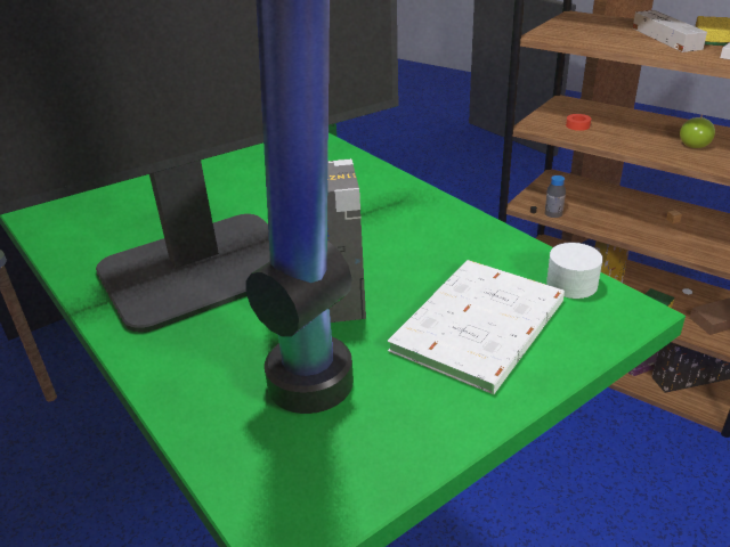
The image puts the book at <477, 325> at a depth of seventy-two centimetres.
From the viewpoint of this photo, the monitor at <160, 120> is seventy-four centimetres away.
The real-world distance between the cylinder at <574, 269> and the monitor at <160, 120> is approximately forty-seven centimetres.
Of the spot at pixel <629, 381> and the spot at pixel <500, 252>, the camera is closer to the spot at pixel <500, 252>.
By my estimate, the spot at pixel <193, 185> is eighty centimetres from the camera.
